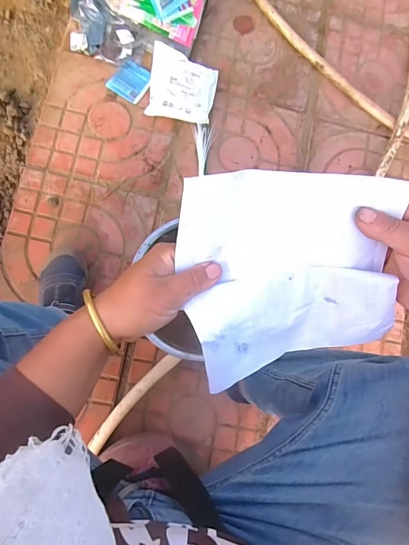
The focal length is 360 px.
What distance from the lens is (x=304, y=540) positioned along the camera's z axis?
36.2 cm

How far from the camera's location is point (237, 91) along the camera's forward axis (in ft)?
2.83

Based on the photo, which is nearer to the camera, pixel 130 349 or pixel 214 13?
pixel 130 349

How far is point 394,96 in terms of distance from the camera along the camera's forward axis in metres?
0.91

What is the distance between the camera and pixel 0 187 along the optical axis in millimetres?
761

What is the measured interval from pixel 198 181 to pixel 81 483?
0.686ft

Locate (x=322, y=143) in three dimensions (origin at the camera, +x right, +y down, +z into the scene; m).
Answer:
(0.283, -0.310, 0.870)

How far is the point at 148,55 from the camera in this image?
84.5 cm

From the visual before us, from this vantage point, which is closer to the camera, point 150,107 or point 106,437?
point 106,437

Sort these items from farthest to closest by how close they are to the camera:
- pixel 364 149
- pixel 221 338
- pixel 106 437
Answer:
pixel 364 149 → pixel 106 437 → pixel 221 338

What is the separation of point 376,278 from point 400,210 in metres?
0.06

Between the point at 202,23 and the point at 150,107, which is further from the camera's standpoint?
the point at 202,23

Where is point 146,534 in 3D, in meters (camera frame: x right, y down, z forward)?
(-0.040, 0.179, 0.248)

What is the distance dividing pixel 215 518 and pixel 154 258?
11.22 inches

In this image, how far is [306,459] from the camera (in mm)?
390

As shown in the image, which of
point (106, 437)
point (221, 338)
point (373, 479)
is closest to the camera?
point (221, 338)

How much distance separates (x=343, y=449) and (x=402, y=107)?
827mm

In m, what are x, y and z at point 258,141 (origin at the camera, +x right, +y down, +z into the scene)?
(0.129, -0.309, 0.855)

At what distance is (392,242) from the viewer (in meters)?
0.30

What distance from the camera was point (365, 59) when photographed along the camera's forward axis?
92.0 cm

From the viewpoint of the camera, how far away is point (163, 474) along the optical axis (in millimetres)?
490

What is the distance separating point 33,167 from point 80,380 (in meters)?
0.62

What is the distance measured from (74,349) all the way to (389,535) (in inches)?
13.06
